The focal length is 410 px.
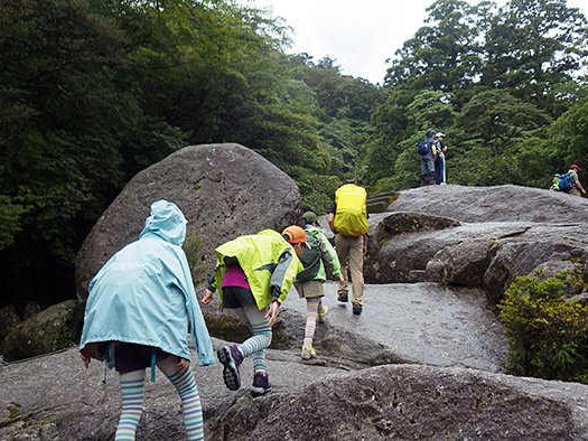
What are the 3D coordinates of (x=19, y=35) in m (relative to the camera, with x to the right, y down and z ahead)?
(-5.90, -4.00, 9.05)

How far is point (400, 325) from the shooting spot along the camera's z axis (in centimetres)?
605

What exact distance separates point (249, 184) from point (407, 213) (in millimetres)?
4095

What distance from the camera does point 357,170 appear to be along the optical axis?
2977 cm

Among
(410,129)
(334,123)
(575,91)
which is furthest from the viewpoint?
(334,123)

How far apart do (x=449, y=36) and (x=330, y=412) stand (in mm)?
35218

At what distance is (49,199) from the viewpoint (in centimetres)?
1004

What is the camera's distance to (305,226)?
205 inches

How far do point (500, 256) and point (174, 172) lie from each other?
788cm

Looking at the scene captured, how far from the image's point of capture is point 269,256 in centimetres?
370

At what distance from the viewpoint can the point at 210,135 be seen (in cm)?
1743

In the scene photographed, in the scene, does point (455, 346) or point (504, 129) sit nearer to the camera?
point (455, 346)

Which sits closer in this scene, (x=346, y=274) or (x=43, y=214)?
(x=346, y=274)

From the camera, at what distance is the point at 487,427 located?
2465 millimetres

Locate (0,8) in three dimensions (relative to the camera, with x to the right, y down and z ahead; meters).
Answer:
(-5.99, -4.35, 8.60)

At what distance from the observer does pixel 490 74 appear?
1120 inches

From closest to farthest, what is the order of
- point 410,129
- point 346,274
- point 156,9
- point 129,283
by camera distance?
point 129,283, point 346,274, point 156,9, point 410,129

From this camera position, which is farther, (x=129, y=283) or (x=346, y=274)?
(x=346, y=274)

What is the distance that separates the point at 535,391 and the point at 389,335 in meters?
3.16

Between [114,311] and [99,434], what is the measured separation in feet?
5.64

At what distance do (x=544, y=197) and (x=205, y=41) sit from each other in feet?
37.4

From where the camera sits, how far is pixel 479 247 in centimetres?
756

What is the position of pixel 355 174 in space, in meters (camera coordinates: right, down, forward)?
(4.53, -3.39, 29.37)
